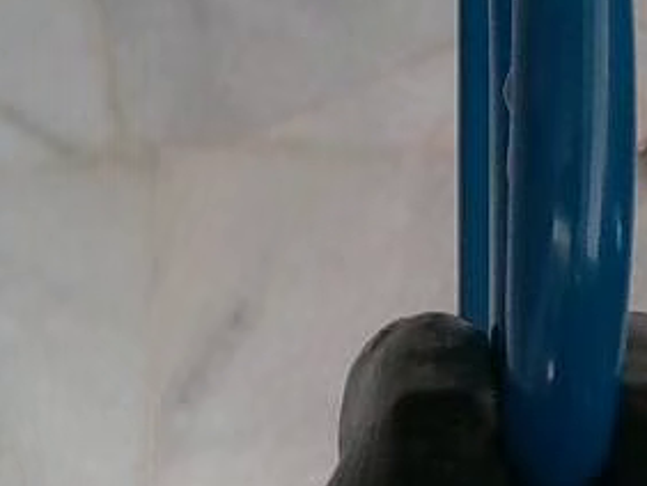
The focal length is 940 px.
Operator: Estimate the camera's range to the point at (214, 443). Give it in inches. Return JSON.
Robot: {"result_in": 25.9}
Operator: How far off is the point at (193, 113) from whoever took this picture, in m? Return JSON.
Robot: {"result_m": 0.697}
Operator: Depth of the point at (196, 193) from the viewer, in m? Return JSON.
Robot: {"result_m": 0.687}
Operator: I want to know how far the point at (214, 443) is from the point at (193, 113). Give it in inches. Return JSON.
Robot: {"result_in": 9.3}
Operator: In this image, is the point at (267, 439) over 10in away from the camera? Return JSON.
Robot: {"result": true}
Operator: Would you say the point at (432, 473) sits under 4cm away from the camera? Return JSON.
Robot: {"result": false}
